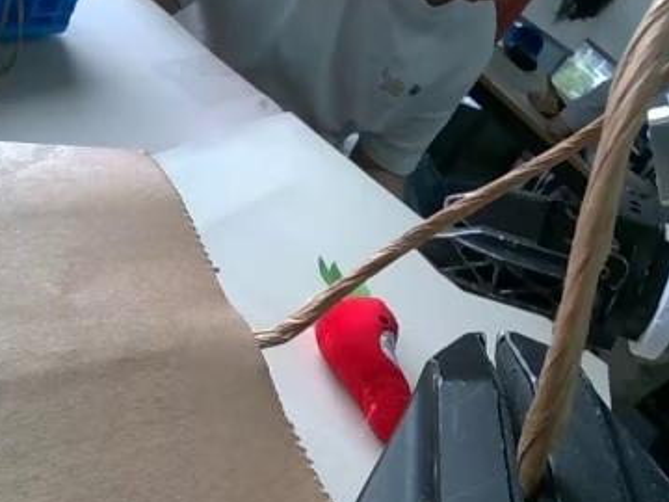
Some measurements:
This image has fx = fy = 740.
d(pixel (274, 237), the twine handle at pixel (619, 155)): 45 cm.
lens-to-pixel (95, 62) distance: 55 cm.
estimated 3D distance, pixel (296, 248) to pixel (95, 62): 20 cm.
